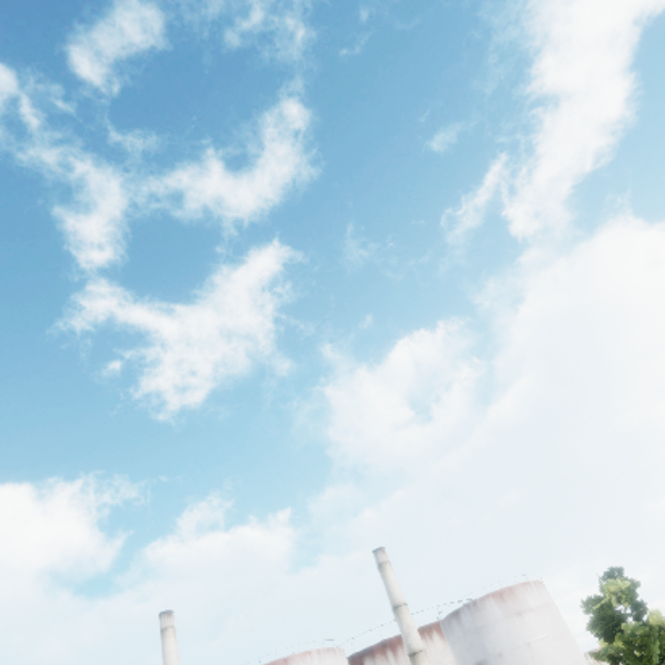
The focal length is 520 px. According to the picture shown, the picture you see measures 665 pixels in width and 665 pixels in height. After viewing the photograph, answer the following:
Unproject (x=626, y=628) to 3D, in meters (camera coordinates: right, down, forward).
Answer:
(14.29, 14.48, 23.47)

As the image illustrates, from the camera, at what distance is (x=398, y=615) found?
168 ft

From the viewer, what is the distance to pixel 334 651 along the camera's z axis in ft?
162

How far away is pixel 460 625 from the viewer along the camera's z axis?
53.1 metres

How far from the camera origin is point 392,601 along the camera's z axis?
5236cm

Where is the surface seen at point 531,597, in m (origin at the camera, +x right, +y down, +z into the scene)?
(21.52, 28.96, 52.68)

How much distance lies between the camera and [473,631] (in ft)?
170

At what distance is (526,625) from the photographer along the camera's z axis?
50353 millimetres

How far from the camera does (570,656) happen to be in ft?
161

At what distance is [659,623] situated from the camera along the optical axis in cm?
2383

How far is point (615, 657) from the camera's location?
78.2 feet
